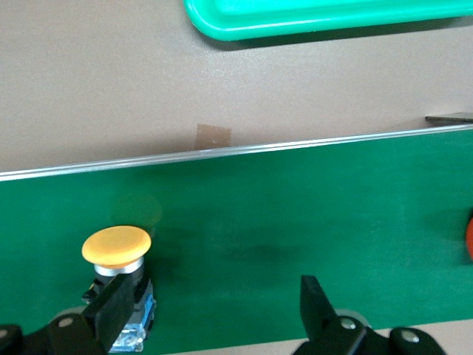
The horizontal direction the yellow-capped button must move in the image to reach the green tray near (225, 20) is right.
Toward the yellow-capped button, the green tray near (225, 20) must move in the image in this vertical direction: down.
